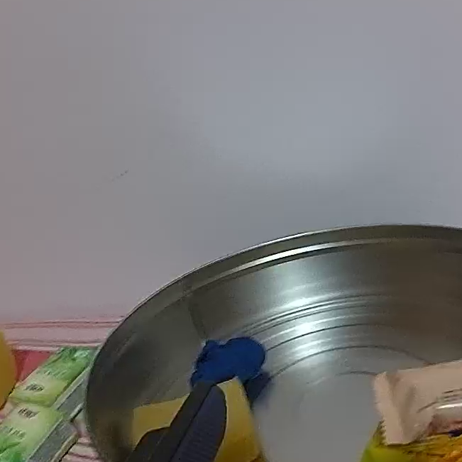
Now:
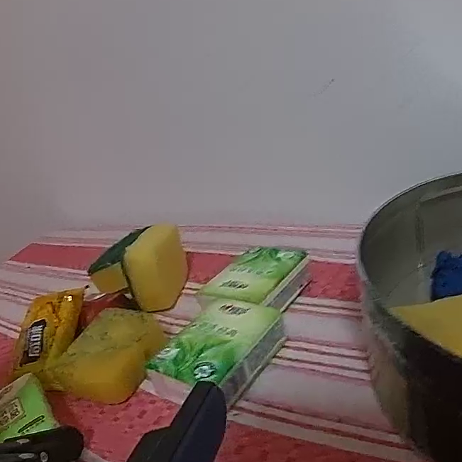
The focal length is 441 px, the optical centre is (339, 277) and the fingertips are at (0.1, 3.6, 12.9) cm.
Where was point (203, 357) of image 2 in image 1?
out of view
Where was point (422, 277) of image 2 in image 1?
[191, 367]
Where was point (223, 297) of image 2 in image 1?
[23, 400]
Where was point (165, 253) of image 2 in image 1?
out of view
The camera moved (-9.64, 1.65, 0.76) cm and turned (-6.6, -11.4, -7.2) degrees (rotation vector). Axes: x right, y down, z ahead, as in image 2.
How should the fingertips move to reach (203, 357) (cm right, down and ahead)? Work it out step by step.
In image 1: out of view, so can't triangulate
Estimated depth ≈ 22.2 cm
Right of the camera ≈ -7.2 cm
Down from the camera ≈ 4.2 cm
From the fingertips = (right, down, depth) - fingertips = (-7.2, 4.2, 22.2) - (0.1, 3.6, 12.9) = (-7.3, 0.6, 9.3) cm
Between the fingers? no
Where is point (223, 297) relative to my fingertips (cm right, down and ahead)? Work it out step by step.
In image 1: (23, 400)
Lens distortion: too large to triangulate
Estimated depth ≈ 26.8 cm
Right of the camera ≈ -7.2 cm
Down from the camera ≈ 1.2 cm
From the fingertips = (right, down, depth) - fingertips = (-7.2, 1.2, 26.8) - (0.1, 3.6, 12.9) = (-7.3, -2.4, 13.9) cm
Between the fingers? no
